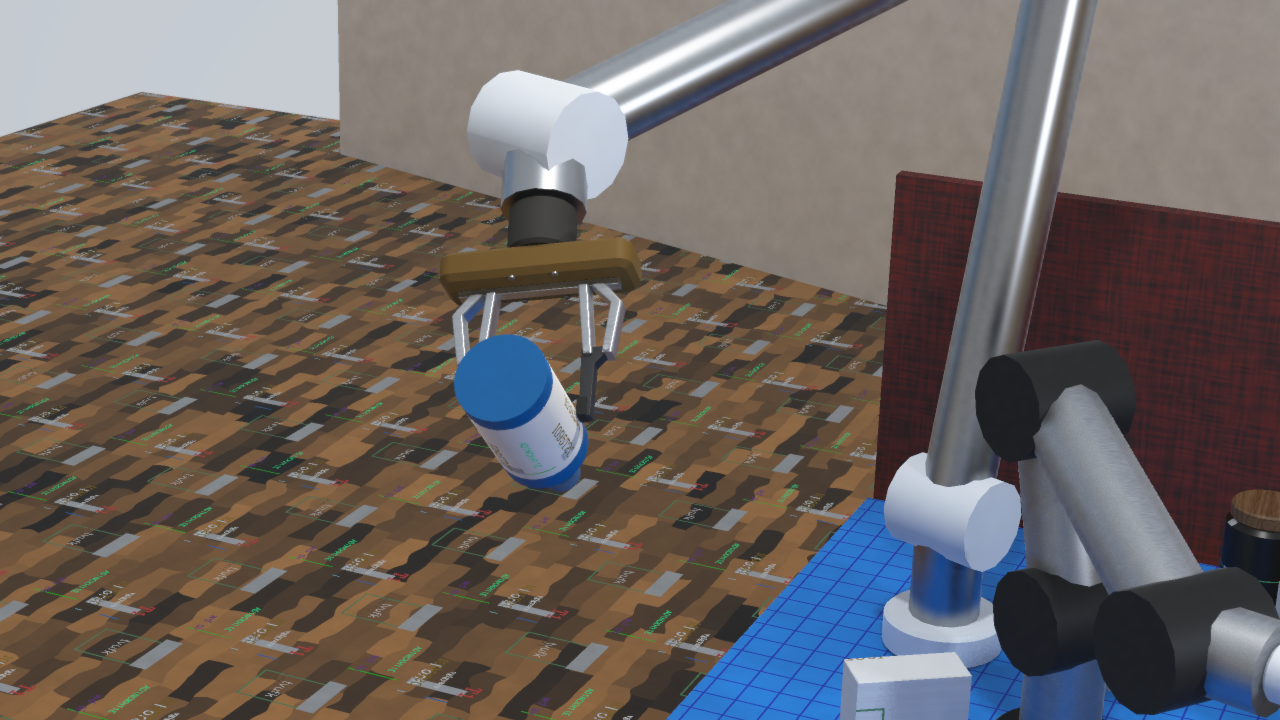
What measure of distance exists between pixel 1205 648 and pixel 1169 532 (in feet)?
0.414

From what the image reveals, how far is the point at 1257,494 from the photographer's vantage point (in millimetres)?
2105

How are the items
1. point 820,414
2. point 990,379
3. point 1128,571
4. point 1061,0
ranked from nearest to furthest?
point 1128,571 → point 990,379 → point 1061,0 → point 820,414

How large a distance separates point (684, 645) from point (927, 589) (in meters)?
1.826

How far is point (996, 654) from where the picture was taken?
2081 millimetres

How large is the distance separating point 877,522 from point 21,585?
2148 mm

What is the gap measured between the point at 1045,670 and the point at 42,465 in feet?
10.331

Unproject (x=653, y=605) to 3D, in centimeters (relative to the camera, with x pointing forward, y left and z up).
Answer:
(400.4, -2.5, -44.8)

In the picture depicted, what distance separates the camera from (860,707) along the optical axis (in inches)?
65.35

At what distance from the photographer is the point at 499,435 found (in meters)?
1.564

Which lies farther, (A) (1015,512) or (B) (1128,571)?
(A) (1015,512)

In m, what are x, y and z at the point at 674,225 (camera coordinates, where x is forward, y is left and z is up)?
(6.114, -0.096, 0.375)

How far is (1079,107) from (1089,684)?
3.521 m

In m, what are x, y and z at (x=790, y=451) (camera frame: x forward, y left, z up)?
(4.727, -0.324, -0.197)

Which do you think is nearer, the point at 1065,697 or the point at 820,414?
the point at 1065,697

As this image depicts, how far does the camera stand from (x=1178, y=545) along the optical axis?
161.0 centimetres

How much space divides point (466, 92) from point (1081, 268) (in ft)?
14.376

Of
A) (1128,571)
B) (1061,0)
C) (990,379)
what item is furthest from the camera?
(1061,0)

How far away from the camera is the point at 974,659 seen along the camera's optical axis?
81.09 inches

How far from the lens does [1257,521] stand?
2059 millimetres

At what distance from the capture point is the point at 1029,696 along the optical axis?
1.853 metres

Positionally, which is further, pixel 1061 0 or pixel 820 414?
pixel 820 414

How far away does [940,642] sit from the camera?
2049 millimetres
